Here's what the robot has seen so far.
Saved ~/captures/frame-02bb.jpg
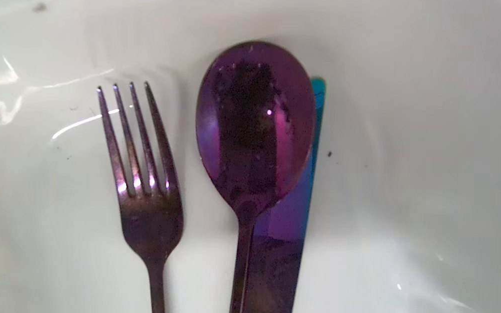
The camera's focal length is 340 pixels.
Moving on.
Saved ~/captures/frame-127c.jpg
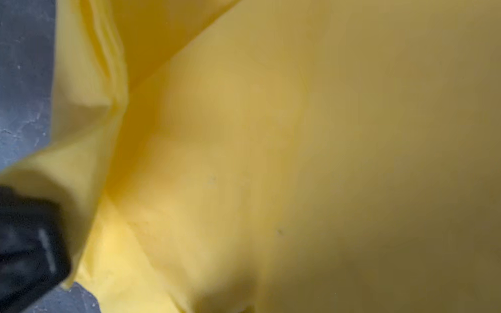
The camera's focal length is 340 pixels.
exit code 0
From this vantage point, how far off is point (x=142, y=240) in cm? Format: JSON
{"answer_cm": 9.5}
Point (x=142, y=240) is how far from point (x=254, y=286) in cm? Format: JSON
{"answer_cm": 3.5}
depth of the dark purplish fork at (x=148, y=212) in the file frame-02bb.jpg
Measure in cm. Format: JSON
{"answer_cm": 12.0}
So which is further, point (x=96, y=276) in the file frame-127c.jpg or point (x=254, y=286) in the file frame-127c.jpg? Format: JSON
{"answer": "point (x=96, y=276) in the file frame-127c.jpg"}
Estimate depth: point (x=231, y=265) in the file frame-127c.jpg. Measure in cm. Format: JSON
{"answer_cm": 8.5}
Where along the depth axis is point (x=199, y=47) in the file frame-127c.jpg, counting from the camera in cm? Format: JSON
{"answer_cm": 7.1}
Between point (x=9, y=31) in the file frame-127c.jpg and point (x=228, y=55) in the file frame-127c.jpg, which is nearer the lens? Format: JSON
{"answer": "point (x=228, y=55) in the file frame-127c.jpg"}
